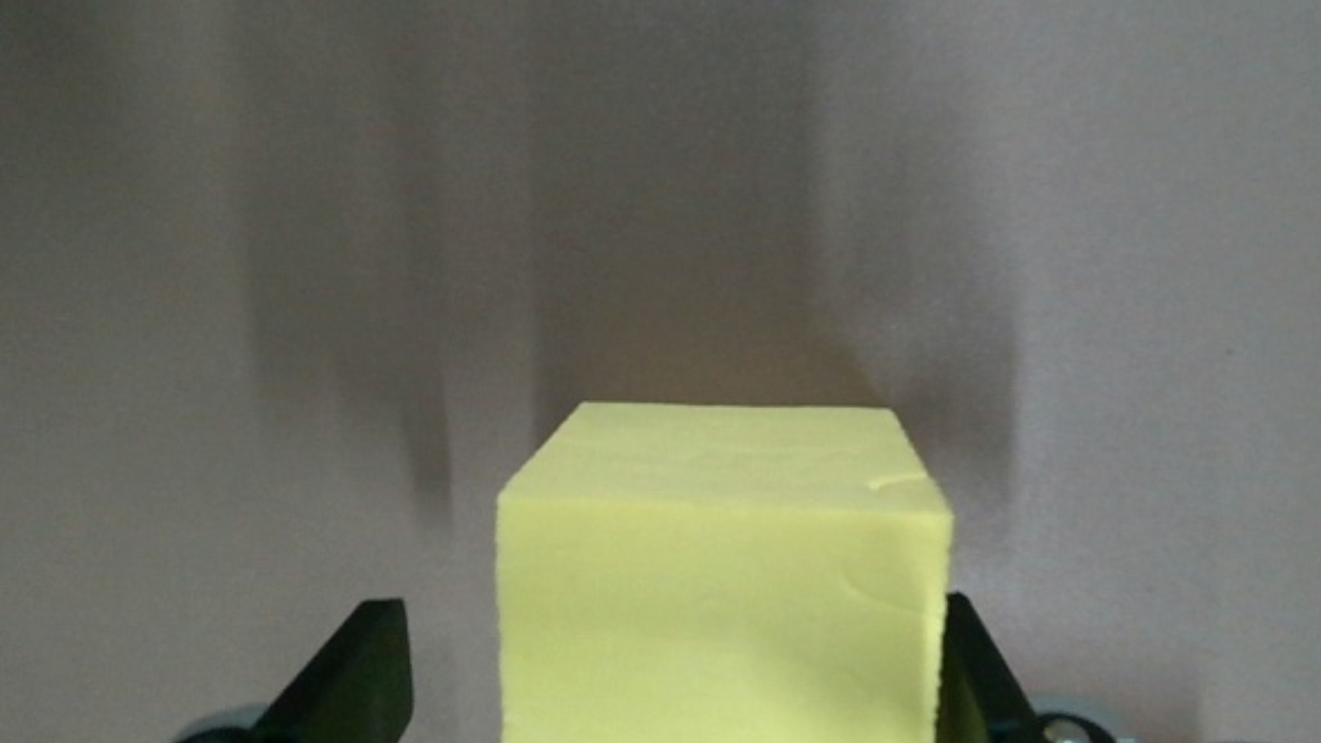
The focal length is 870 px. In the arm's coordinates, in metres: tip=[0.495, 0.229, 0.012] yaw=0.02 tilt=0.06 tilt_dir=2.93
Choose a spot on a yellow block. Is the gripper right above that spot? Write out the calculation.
Yellow block: at (721, 613)
Going straight down, the gripper lands at: (668, 606)
Gap right in the picture ≈ 0.013 m
Gap up in the picture ≈ 0.021 m
Picture right, in the arm's axes = (cos(yaw), sin(yaw)) = (cos(0.02), sin(0.02)) = (1.000, 0.020)
Picture up, in the arm's axes = (-sin(yaw), cos(yaw)) = (-0.020, 1.000)
Move = gap right × picture right + gap up × picture up = 0.013 × (1.000, 0.020) + 0.021 × (-0.020, 1.000) = (0.013, 0.021) m
New position = tip + move = (0.495, 0.229) + (0.013, 0.021) = (0.508, 0.250) m
Length of the move = √(0.013² + 0.021²) = 0.025 m
Lined up (within 0.02 m)? 0.025 ≥ 0.02, so no
